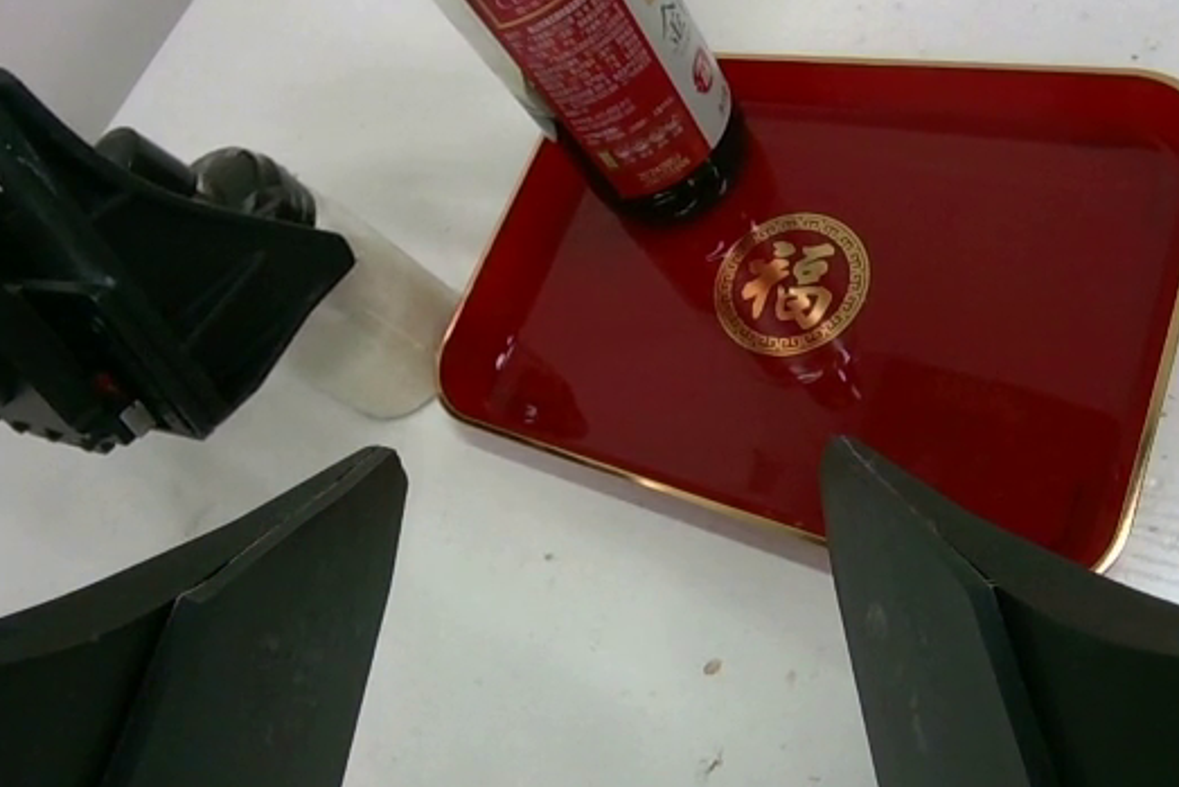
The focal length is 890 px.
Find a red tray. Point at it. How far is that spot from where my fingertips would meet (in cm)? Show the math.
Where the fingertips would meet: at (609, 461), depth ≈ 14.9 cm
Red tray: at (943, 264), depth ≈ 28.7 cm
Forward = object depth - fingertip depth = 28.7 - 14.9 = 13.8 cm
Right of the fingertips ≈ 10.3 cm
Down from the fingertips ≈ -4.6 cm
Distance = √(forward² + right² + down²) = √(13.8² + 10.3² + (-4.6)²) = 17.8 cm
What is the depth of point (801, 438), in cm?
28.3
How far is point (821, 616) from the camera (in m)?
0.260
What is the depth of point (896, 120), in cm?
31.7
